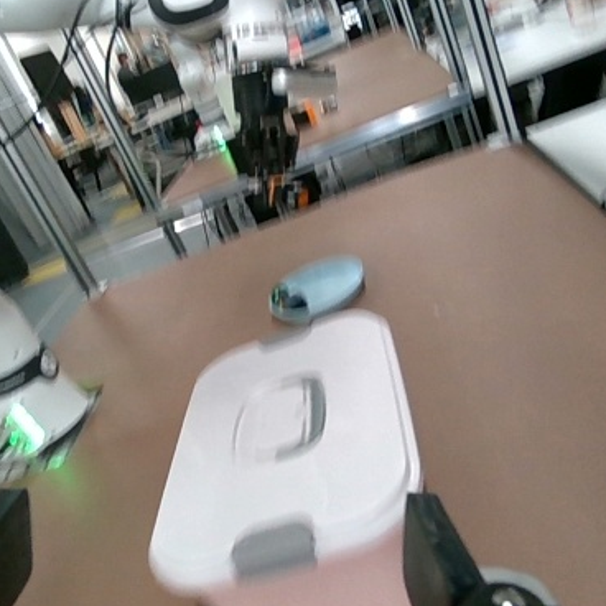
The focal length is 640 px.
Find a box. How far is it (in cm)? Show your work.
Location: (297, 484)
Edges: (154, 523), (419, 462)
Size in pixels = √((419 - 154)² + (523 - 462)²) = 272 px
Physical size ≈ 23.9 cm
Depth = focal length · physical size / size in pixels = 640 · 23.9 / 272 = 56.2 cm
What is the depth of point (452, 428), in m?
0.730
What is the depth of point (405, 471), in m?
0.494
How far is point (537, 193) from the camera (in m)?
1.180
